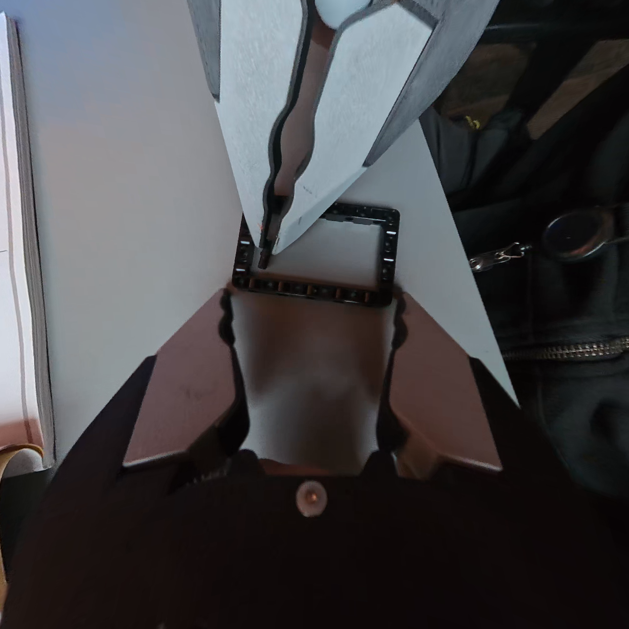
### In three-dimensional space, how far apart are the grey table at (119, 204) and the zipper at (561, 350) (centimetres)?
25.8 centimetres.

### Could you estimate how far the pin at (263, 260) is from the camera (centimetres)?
14.9 centimetres.

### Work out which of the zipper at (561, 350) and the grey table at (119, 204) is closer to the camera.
The zipper.

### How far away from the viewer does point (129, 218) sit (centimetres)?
15.6 centimetres.

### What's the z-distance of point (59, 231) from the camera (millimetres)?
155 millimetres.

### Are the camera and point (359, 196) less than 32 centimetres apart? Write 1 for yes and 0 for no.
1

